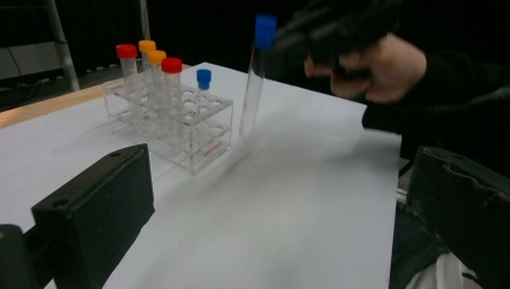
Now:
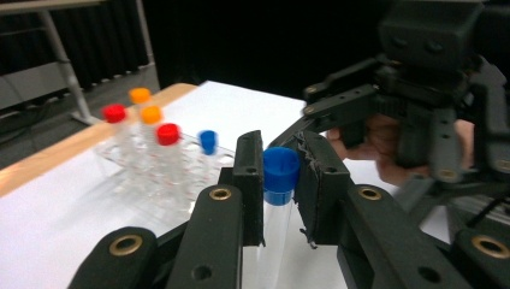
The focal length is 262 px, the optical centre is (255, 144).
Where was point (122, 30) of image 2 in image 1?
[122, 21]
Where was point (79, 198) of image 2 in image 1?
[81, 132]
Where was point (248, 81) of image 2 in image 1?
hidden
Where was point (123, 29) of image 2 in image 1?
[123, 20]
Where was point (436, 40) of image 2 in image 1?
out of view
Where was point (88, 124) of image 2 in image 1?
hidden
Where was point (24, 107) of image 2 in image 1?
[15, 85]
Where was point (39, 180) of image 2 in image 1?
[43, 117]
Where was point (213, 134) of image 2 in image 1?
[209, 72]
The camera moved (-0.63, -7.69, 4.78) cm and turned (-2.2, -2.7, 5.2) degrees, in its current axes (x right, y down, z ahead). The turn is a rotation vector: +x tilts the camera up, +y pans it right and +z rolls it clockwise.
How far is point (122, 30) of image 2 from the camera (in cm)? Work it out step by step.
Match in image 1: (122, 21)
Lens distortion: small
Corrected for the turn = (122, 21) rotated by (2.2, 2.7, -5.2) degrees = (124, 24)
Parallax in y = 24 - 30 = -6 px, too small to triangulate
Depth ~ 218.3 cm
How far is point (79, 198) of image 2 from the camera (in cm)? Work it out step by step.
Match in image 1: (81, 132)
Lens distortion: small
Corrected for the turn = (81, 132) rotated by (2.2, 2.7, -5.2) degrees = (97, 137)
Parallax in y = 137 - 198 = -61 px
Pixels from centre = 137 - 144 = -7 px
Depth = (focal length * move down - pixels from centre * move ahead) / parallax = (262 * (-7.69) - (-7) * 4.78) / (-61) = (-2014.78 - (-33.46)) / (-61) = -1981.32 / (-61) = 32.5 cm
